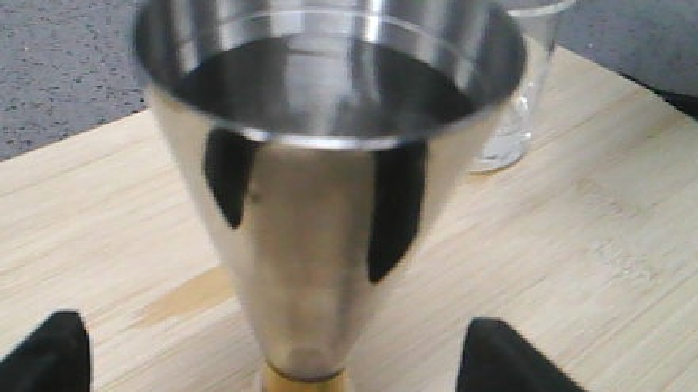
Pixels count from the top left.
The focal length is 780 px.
How far forward must the end effector still travel before its fingertips come level with the wooden board seen at x=630, y=245 (cm)? Approximately 10.7 cm.
Find the offset of the jigger seen at x=327, y=83 from the fingertip point, expressed in the gripper frame. [cm] 0.7 cm right, 4.0 cm up, 1.2 cm forward.
need to line the fingers up with the wooden board seen at x=630, y=245, which way, left or right? Right.
